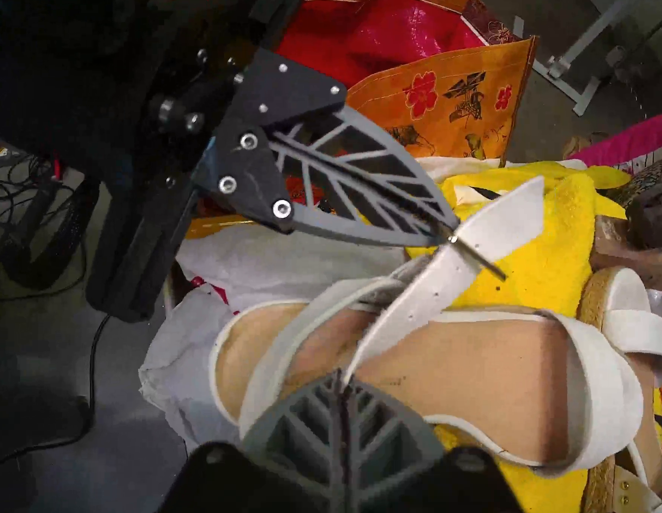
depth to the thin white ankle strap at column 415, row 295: 0.128 m
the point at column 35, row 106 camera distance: 0.097 m
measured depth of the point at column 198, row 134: 0.109 m
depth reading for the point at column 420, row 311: 0.134 m
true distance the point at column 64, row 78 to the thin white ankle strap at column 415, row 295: 0.124 m
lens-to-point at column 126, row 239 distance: 0.111 m
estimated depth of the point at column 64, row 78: 0.086 m
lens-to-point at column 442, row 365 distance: 0.176 m
